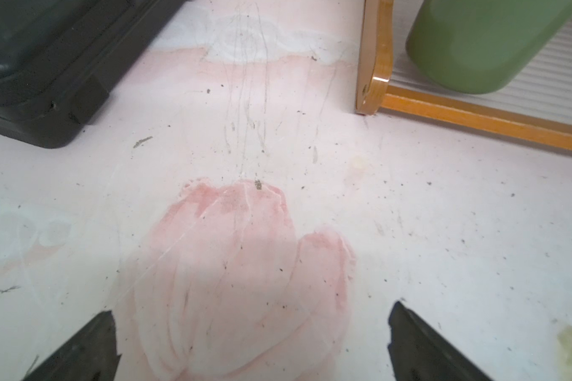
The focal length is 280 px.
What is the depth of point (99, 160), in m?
0.180
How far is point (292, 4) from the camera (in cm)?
28.4
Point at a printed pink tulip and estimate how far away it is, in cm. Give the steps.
Position in the image: (241, 292)
Endpoints: (134, 299), (347, 295)
Size in pixels = √((347 - 134)² + (299 - 295)²) = 213 px
Real size ≈ 10.5 cm
Depth = focal length × real size / size in pixels = 280 × 10.5 / 213 = 13.8 cm
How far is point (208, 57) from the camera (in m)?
0.236
